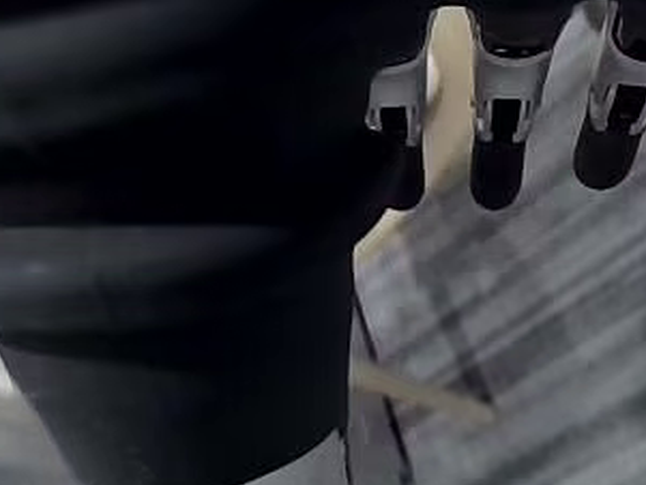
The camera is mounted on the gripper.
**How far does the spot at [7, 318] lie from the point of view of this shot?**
58 mm from the camera.

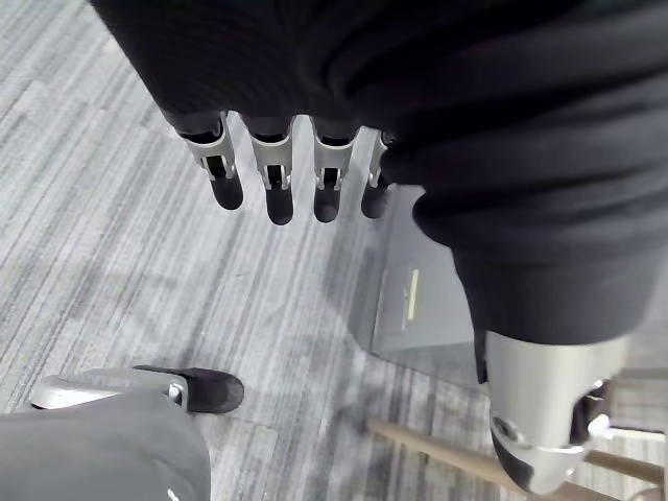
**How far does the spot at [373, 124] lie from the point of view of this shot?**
66 mm from the camera.

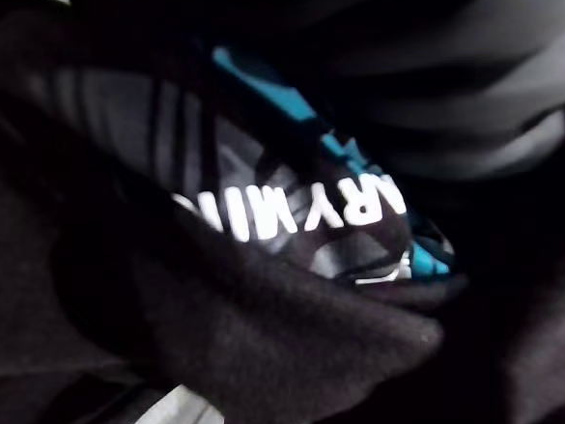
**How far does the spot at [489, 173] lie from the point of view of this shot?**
60 mm from the camera.

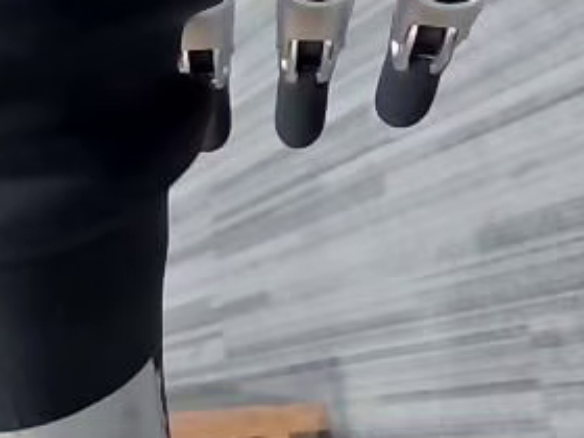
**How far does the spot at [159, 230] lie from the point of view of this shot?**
75 mm from the camera.

